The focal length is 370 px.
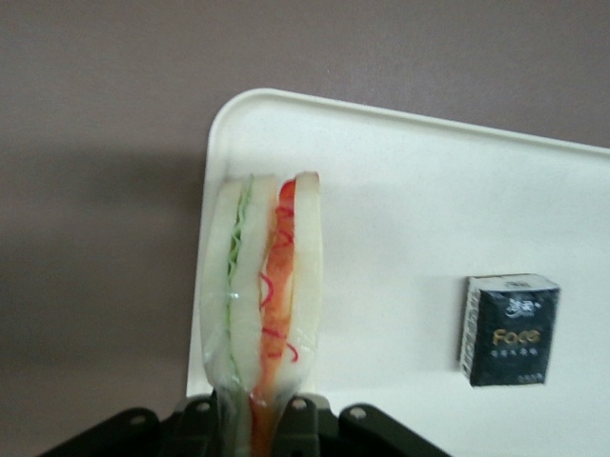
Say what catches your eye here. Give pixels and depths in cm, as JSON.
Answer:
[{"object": "black packet", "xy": [507, 330], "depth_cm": 24.0}, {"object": "sandwich", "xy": [262, 296], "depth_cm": 13.5}, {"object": "tray", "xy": [400, 190], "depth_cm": 24.0}]

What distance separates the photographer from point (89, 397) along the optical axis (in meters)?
0.256

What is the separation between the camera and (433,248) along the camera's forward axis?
0.249 metres

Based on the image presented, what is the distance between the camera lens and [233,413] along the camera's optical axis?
12.0cm

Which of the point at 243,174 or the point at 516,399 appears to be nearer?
the point at 243,174

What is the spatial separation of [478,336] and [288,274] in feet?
0.543

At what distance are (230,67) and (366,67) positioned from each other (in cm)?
8.2

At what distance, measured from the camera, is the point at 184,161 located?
22.9 cm

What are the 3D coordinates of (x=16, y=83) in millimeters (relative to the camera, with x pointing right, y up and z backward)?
(-167, 86, -212)

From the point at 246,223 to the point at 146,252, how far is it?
11.8 cm

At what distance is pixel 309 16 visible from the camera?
0.219 metres

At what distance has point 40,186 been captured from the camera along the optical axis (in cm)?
22.5

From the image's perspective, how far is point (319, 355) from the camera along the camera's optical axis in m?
0.257

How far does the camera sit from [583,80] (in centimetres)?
23.1

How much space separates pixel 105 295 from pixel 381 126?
21.0 cm

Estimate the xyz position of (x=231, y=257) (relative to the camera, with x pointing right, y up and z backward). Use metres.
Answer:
(-0.030, -0.009, -0.144)

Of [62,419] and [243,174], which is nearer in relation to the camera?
[243,174]

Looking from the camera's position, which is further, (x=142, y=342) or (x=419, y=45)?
(x=142, y=342)
